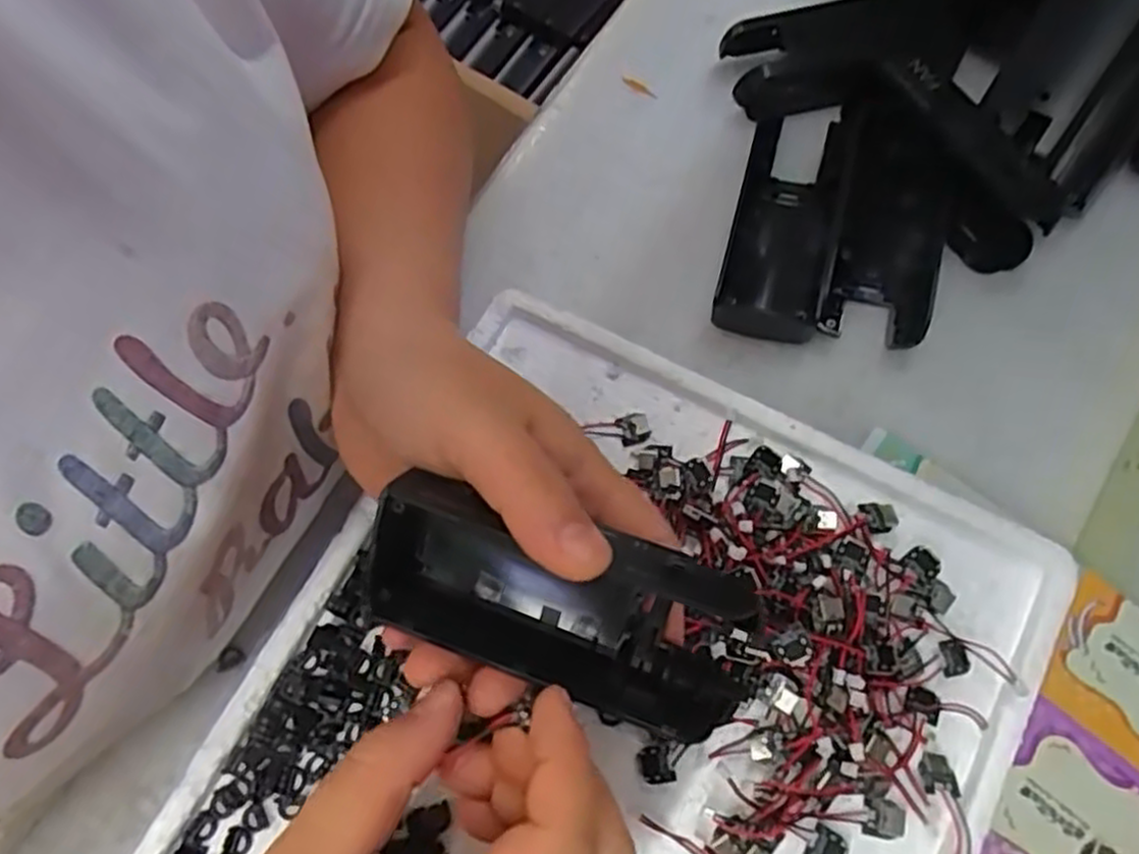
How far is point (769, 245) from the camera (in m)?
0.338
